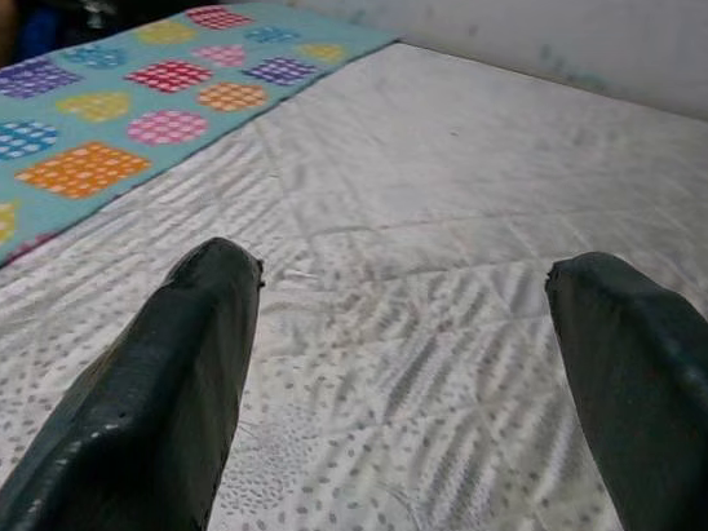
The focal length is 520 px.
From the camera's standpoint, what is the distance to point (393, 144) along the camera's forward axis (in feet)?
2.859

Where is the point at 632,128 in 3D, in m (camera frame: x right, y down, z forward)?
(0.550, -0.270, 1.013)

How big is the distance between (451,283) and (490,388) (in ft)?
0.484

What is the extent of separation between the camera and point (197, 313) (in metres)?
0.070

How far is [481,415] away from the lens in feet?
1.572

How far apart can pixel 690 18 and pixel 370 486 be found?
1123 millimetres

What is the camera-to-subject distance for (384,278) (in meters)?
0.612

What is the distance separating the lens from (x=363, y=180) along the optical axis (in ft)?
2.550

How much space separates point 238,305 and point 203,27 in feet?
4.284

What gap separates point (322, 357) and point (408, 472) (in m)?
0.138

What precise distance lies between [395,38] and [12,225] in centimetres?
98.5

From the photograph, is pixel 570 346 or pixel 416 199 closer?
pixel 570 346

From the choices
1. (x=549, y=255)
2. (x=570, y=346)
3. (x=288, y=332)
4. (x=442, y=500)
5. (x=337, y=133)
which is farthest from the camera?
(x=337, y=133)

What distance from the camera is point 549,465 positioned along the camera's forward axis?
446 mm

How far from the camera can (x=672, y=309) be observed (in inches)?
2.87

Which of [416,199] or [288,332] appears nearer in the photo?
[288,332]

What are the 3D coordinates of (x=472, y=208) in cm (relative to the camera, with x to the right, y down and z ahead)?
(16.8, -8.0, 74.2)

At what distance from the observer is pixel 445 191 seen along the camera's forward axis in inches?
30.32

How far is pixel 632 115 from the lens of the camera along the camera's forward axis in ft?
3.476

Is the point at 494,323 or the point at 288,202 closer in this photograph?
the point at 494,323

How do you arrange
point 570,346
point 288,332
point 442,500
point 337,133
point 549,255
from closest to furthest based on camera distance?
1. point 570,346
2. point 442,500
3. point 288,332
4. point 549,255
5. point 337,133

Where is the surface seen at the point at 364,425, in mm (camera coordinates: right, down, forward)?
(9, 140, 462)

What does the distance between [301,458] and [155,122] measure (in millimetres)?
653
